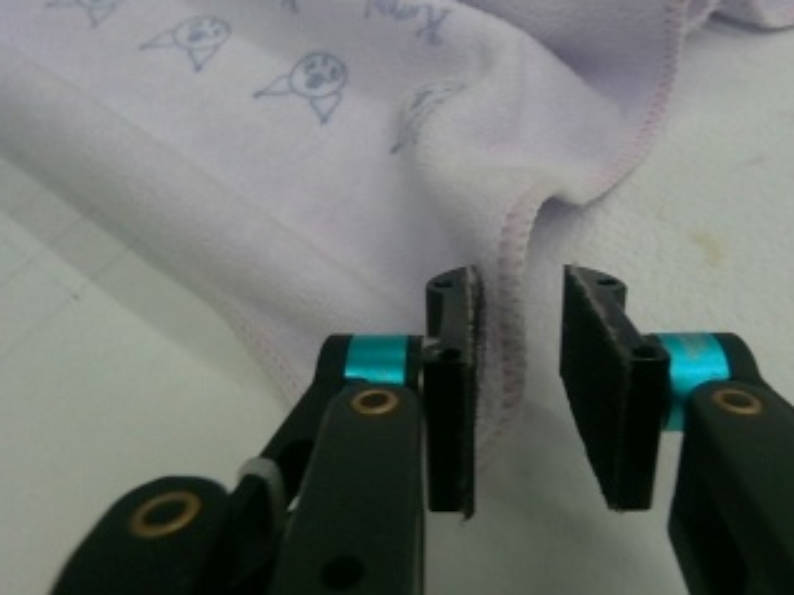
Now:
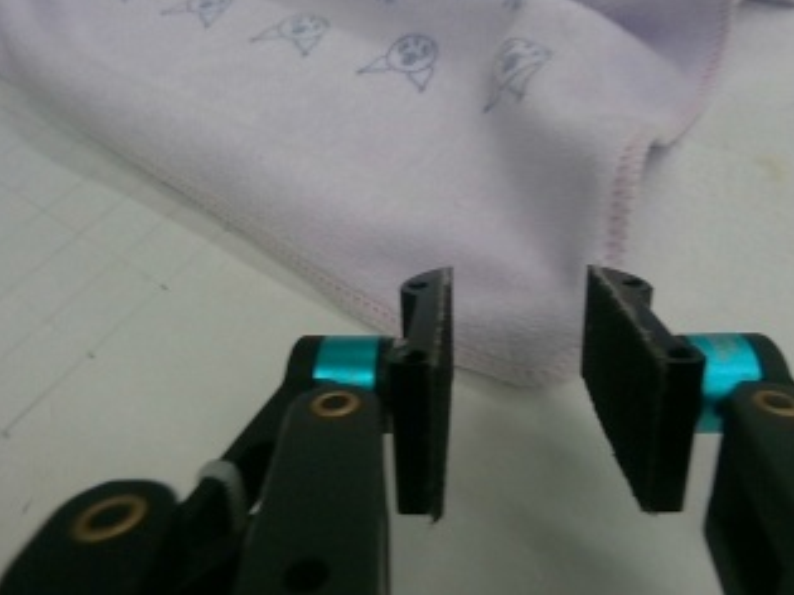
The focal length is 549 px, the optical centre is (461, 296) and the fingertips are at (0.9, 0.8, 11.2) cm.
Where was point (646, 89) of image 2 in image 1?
[570, 136]
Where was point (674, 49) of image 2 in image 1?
[614, 86]
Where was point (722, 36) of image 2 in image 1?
[668, 76]
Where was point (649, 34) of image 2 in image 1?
[587, 67]
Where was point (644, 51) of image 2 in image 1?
[578, 88]
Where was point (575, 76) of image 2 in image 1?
[485, 119]
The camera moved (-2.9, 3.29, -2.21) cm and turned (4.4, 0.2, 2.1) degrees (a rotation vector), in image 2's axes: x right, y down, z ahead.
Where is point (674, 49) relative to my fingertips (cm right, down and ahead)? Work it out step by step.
Match in image 1: (614, 86)
Lens distortion: small
With the camera's turn undone = (614, 86) rotated by (-4.4, -0.2, -2.1) degrees = (601, 128)
Shift in y = 128 - 49 = 79 px
Pixels from centre = 128 - 296 = -168 px
Depth = (focal length * move down - pixels from centre * move ahead) / shift = (549 * 3.29 - (-168) * (-2.21)) / 79 = (1806.21 - 371.28) / 79 = 1434.93 / 79 = 18.2 cm
Right of the camera = (x - centre x) * depth / focal length = (674 - 461) * 18.2 / 549 = 7.1 cm
Down from the camera = (y - centre y) * depth / focal length = (49 - 296) * 18.2 / 549 = -8.2 cm
From the fingertips = (right, down, depth) - fingertips = (7.1, -8.2, 18.2) - (0.9, 0.8, 11.2) = (6.2, -9.0, 7.0) cm
Between the fingers? no
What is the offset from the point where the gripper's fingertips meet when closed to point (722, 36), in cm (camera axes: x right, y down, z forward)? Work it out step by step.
Match in image 1: (668, 76)
Lens distortion: small
With the camera's turn undone = (668, 76) rotated by (-4.4, -0.2, -2.1) degrees = (653, 117)
Shift in y = 117 - 36 = 81 px
Pixels from centre = 117 - 296 = -179 px
Depth = (focal length * move down - pixels from centre * move ahead) / shift = (549 * 3.29 - (-179) * (-2.21)) / 81 = (1806.21 - 395.59) / 81 = 1410.62 / 81 = 17.4 cm
Right of the camera = (x - centre x) * depth / focal length = (722 - 461) * 17.4 / 549 = 8.3 cm
Down from the camera = (y - centre y) * depth / focal length = (36 - 296) * 17.4 / 549 = -8.2 cm
From the fingertips = (right, down, depth) - fingertips = (8.3, -8.2, 17.4) - (0.9, 0.8, 11.2) = (7.4, -9.0, 6.2) cm
Between the fingers? no
